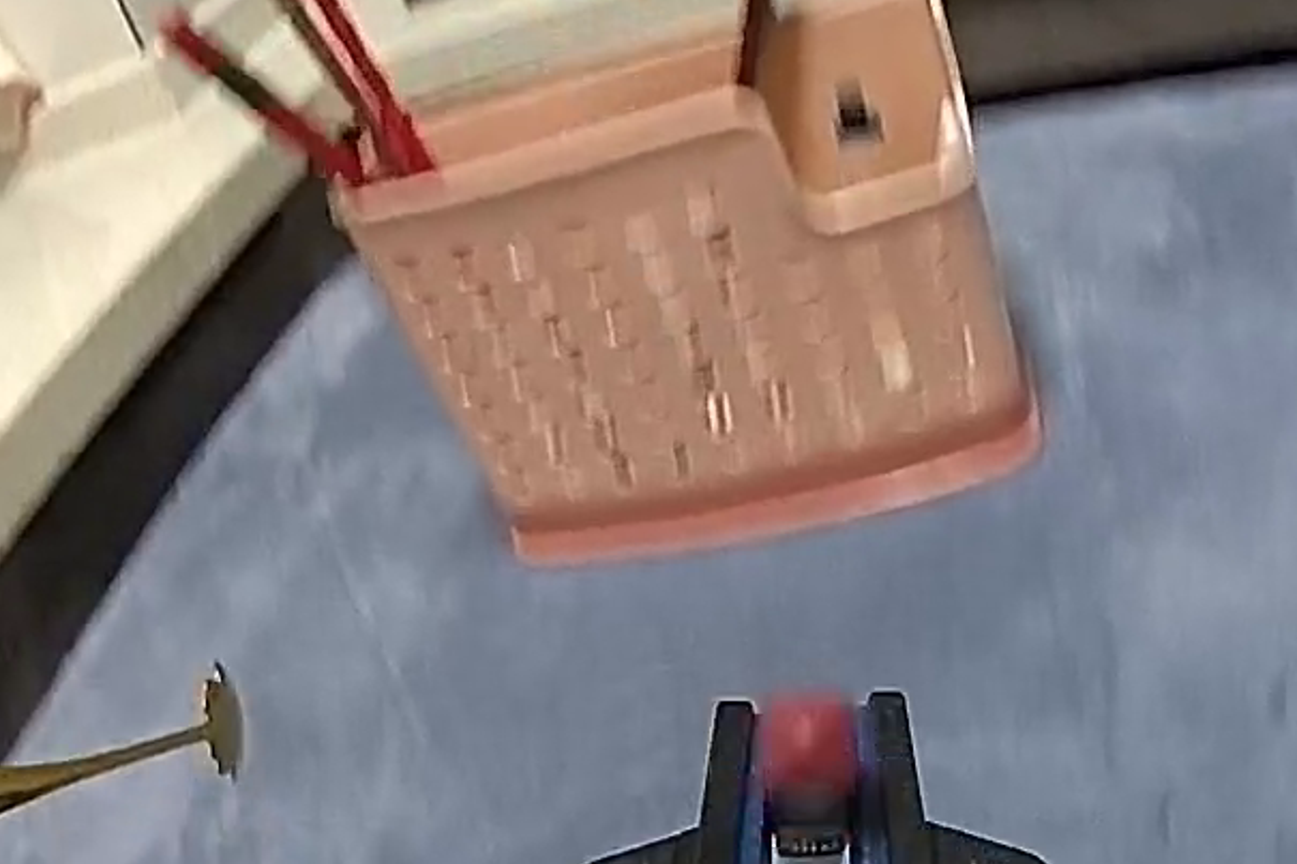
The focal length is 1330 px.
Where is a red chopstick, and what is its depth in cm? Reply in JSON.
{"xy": [191, 46], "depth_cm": 32.2}
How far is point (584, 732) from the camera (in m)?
0.385
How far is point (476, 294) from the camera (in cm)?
38.6
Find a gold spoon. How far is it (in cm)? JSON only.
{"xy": [13, 781], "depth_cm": 21.9}
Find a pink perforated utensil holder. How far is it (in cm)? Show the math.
Pixel: (693, 307)
Opposite edges: (425, 370), (982, 218)
Apparent size = sqrt((982 - 425)**2 + (370 - 218)**2) = 577 px
Physical size ~ 17.8 cm
Depth = focal length * physical size / apparent size = 1330 * 17.8 / 577 = 41.0 cm
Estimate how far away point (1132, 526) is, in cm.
38.6
